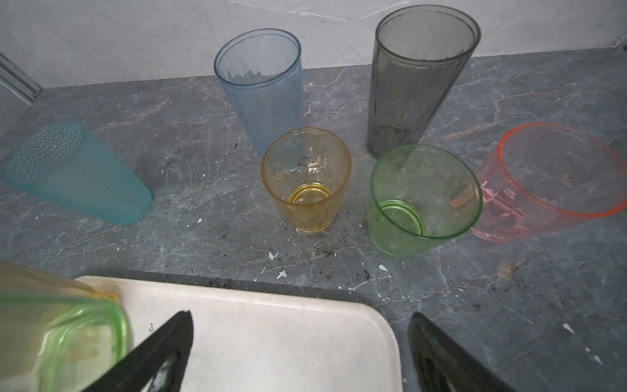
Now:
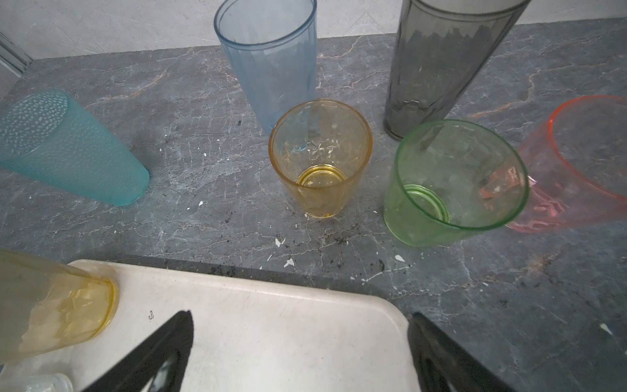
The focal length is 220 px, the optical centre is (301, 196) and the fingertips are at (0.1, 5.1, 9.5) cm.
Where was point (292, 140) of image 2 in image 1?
[283, 162]
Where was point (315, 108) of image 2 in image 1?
[303, 135]
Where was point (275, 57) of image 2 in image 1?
[267, 94]
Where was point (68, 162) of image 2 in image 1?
[80, 185]
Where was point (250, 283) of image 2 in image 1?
[245, 294]
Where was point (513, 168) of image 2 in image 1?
[471, 185]
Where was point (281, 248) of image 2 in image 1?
[274, 261]
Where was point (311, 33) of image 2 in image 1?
[297, 73]
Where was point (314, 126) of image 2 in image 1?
[302, 149]
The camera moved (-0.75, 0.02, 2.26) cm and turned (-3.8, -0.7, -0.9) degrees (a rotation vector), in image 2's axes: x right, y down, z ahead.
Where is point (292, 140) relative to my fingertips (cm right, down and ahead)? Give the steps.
In image 1: (283, 162)
Lens distortion: small
Without the rotation = (283, 162) rotated by (3.8, 0.7, 0.9) degrees = (286, 147)
Parallax in y = 147 - 140 = 7 px, too small to triangulate
Depth ≈ 20.6 cm
Right of the camera ≈ -0.9 cm
Down from the camera ≈ -4.9 cm
From the fingertips = (right, down, depth) - fingertips = (-0.9, -4.9, 20.6) - (0.1, 5.1, 9.5) = (-1.0, -10.0, 11.1) cm
Between the fingers? no
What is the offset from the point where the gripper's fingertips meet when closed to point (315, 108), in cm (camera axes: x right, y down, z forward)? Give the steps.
In image 1: (303, 135)
Lens distortion: small, but non-square pixels can throw off triangulation
Depth ≈ 19.4 cm
Right of the camera ≈ 1.2 cm
Down from the camera ≈ -7.2 cm
From the fingertips = (right, down, depth) - fingertips = (1.2, -7.2, 19.4) - (0.1, 5.1, 9.5) = (1.1, -12.3, 9.9) cm
Between the fingers? no
